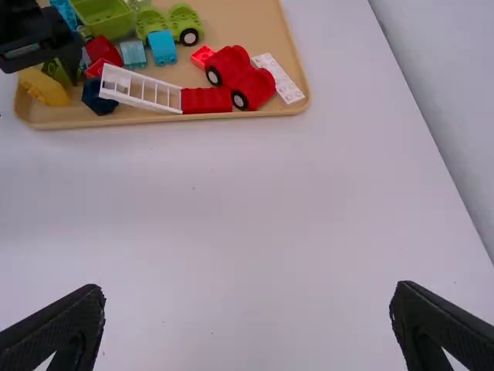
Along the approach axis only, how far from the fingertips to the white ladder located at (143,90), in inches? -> approx. 12.8 in
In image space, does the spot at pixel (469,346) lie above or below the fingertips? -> below
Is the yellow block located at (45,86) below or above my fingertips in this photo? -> above
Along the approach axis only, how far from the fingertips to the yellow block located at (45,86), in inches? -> approx. 11.8 in
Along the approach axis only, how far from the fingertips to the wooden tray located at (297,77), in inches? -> approx. 16.0 in
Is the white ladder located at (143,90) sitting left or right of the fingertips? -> left
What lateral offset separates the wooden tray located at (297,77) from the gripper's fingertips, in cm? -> 7.1 cm right
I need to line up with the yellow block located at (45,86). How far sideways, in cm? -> 24.2 cm left
